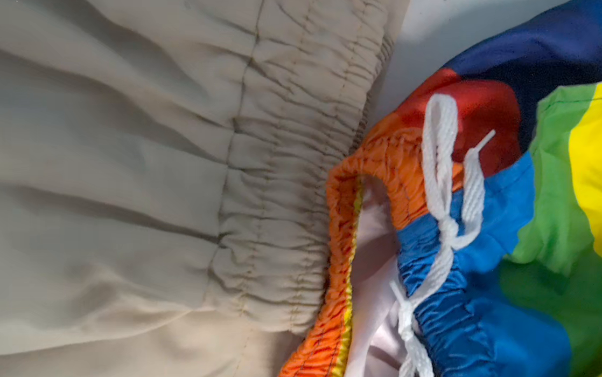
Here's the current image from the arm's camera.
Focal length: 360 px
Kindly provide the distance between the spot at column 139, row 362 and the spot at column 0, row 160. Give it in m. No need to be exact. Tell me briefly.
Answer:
Roughly 0.08 metres.
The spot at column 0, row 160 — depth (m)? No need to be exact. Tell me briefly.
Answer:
0.12 metres, roughly.
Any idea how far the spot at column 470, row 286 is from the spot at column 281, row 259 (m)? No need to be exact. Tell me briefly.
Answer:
0.10 metres or so.
